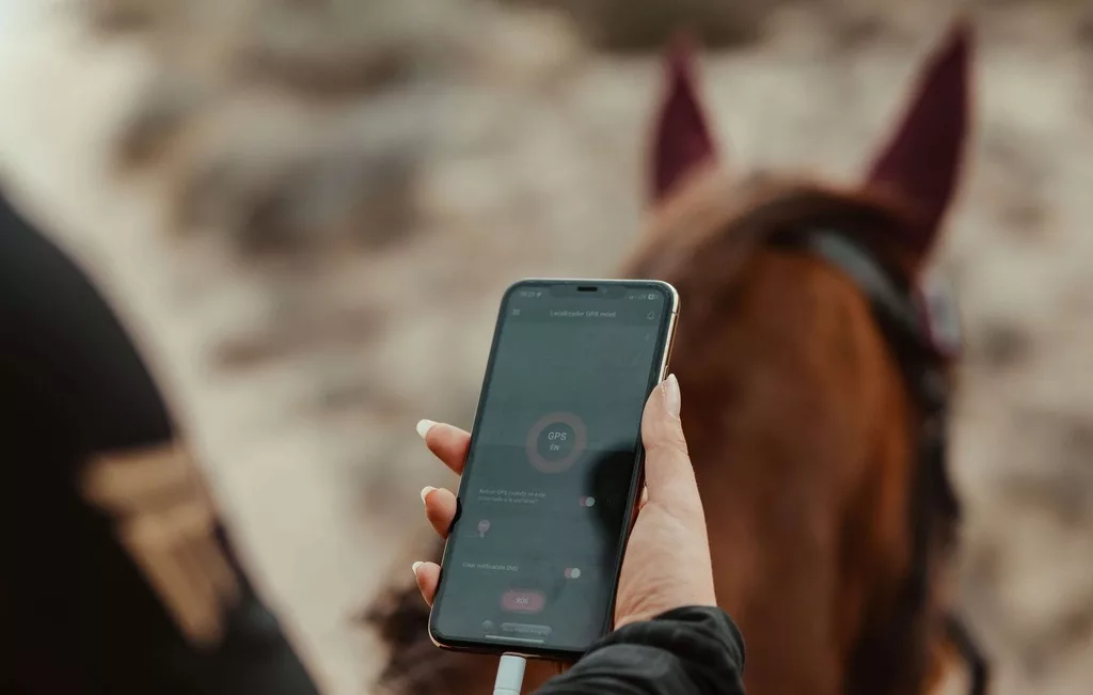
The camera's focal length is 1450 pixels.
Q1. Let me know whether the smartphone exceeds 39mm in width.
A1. Yes.

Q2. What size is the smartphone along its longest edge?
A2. 148mm.

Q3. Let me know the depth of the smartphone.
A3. 558mm.

